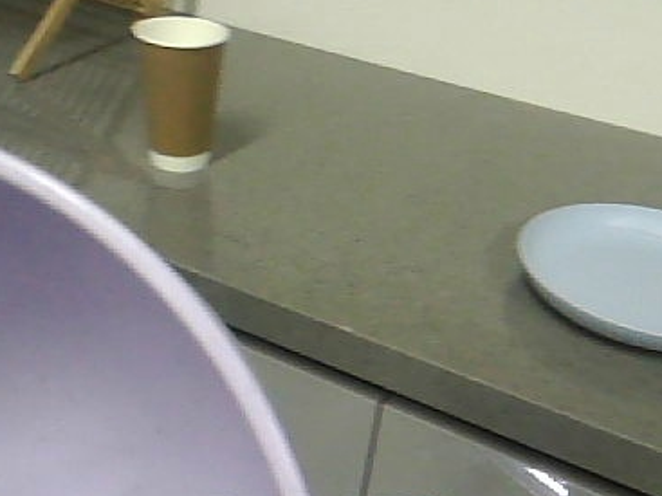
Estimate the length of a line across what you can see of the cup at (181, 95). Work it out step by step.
Actual size ~ 15.5 cm
Endpoints: (181, 17), (181, 172)
Apparent size = 172 - 17 = 155 px
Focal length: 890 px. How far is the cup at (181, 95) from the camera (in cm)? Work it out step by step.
Depth = focal length * actual size / apparent size = 890 * 15.5 / 155 = 89.0 cm
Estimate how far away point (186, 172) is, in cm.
91.5
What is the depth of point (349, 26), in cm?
127.9
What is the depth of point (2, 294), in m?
0.150
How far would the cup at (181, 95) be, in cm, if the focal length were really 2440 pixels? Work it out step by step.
Depth = focal length * actual size / apparent size = 2440 * 15.5 / 155 = 244.0 cm
